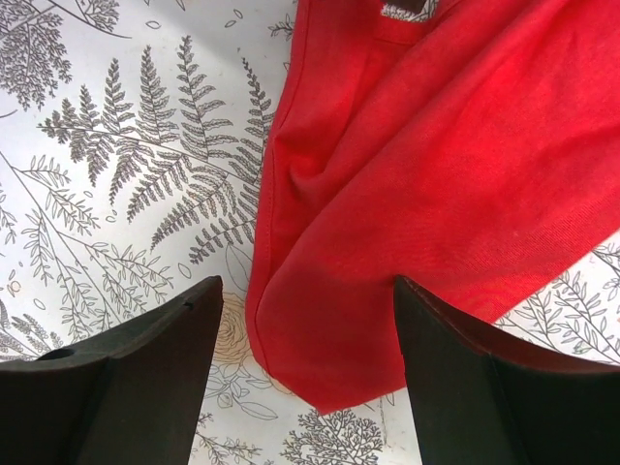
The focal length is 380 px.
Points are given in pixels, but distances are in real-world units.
Query: Checking: how far is the spot at pixel [435, 226] from the spot at pixel [371, 373]? Reply in plain English.
Result: roughly 75mm
Query: Checking: how far is the spot at pixel [329, 348] from the spot at pixel [159, 404]? Reply in plain English.
Result: roughly 95mm
Query: Checking: how far is the spot at pixel [186, 391] from the spot at pixel [604, 328]? Reply in plain English.
Result: roughly 178mm
Query: The spot at pixel [435, 226] is how far from the camera? Reply in plain English.
Result: Maybe 145mm.
Query: Work out which of the spot at pixel [159, 404] and the spot at pixel [371, 373] is closer to the camera. Reply in plain English.
Result: Should be the spot at pixel [159, 404].
Query: Quick one: depth of the spot at pixel [186, 391]? Reply in plain English.
Result: It's about 107mm away.
Query: Say the depth of the spot at pixel [185, 365]. Reply in plain English.
Result: It's 106mm away.
